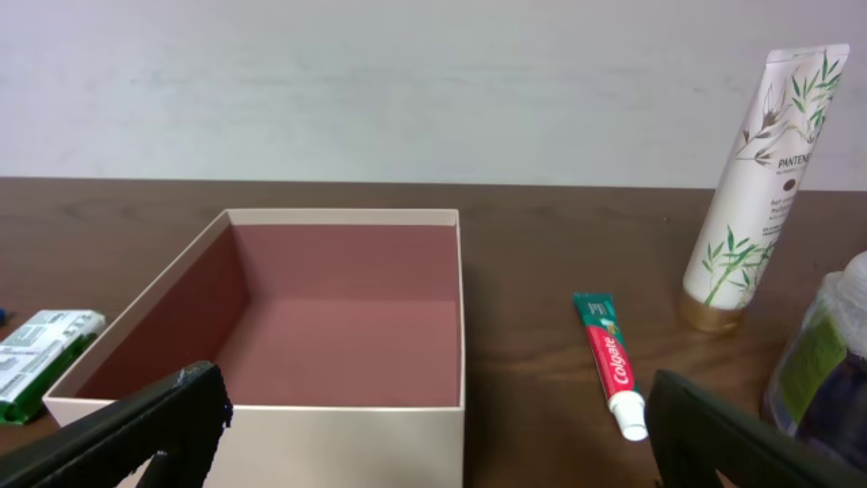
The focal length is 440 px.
> Setting something down next to the toothpaste tube at [594, 304] but not between the white lotion tube at [783, 121] and the toothpaste tube at [594, 304], which side of the toothpaste tube at [594, 304] should it go, left or right? Answer in JSON.
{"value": "left"}
> Would the claim 'the toothpaste tube at [594, 304] sits to the left of the white lotion tube at [783, 121] from the camera's view' be a mistake? Answer in JSON.
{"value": "no"}
